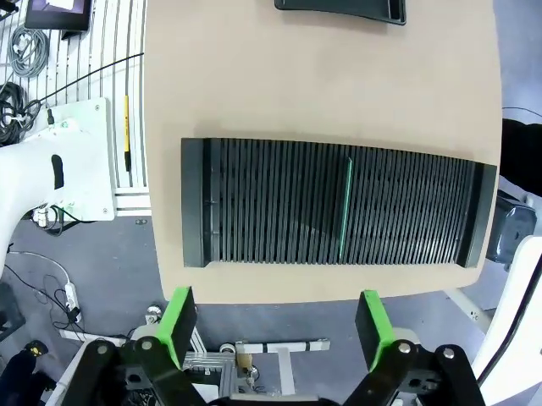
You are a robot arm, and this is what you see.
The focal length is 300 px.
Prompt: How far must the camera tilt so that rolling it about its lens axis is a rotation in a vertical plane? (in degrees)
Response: 76°.

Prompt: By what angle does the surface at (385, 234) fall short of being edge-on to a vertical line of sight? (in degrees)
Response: 89°.

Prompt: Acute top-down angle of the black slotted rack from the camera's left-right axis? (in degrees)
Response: 3°.

